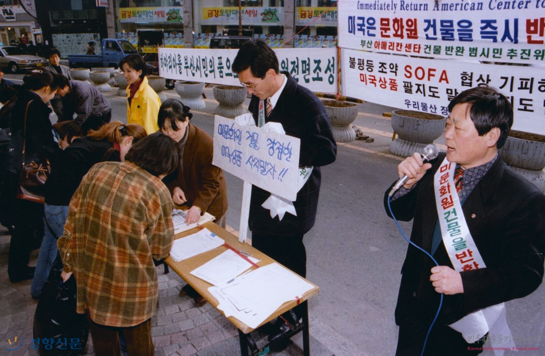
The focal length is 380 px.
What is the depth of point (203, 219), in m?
3.029
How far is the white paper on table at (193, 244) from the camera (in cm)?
269.7
